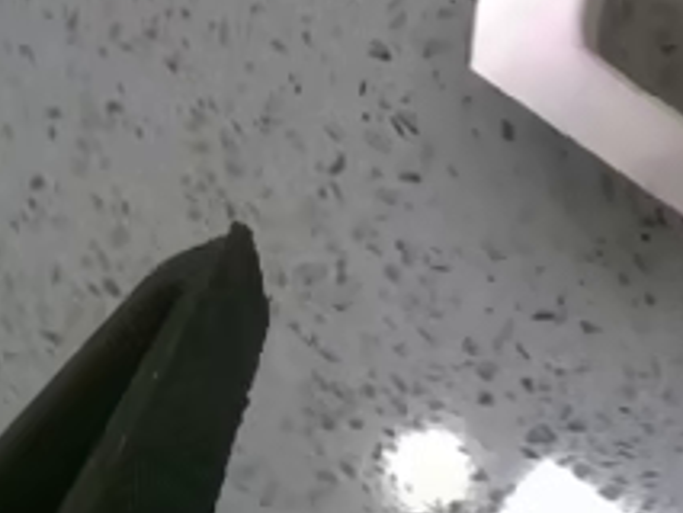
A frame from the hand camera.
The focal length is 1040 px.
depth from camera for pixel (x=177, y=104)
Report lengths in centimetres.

21.4

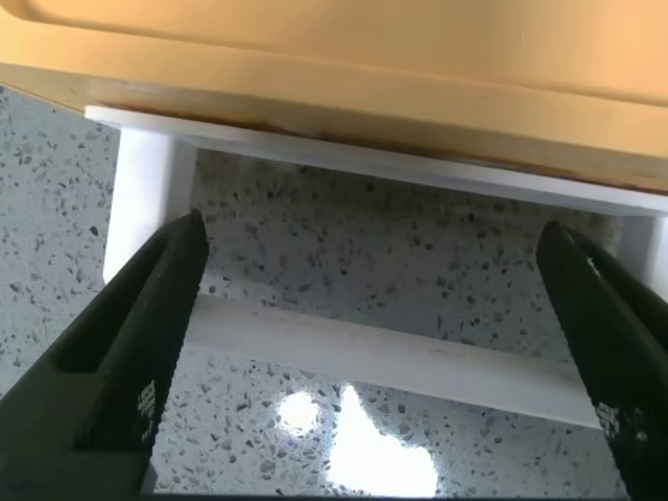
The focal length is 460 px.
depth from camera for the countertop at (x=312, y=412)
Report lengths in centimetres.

15.9

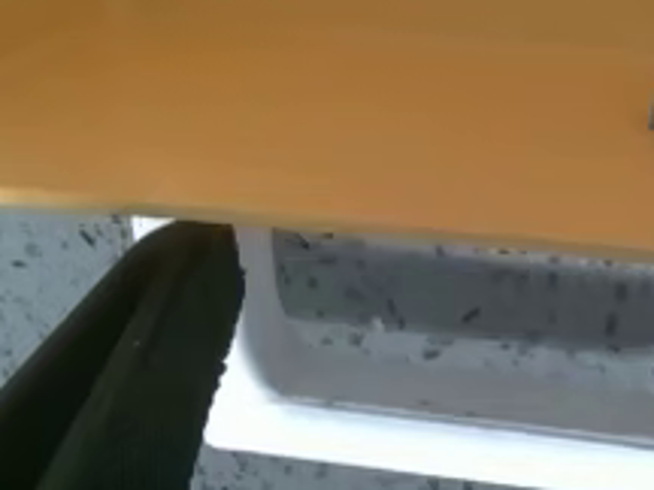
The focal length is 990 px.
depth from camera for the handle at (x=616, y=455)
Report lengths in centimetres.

17.0

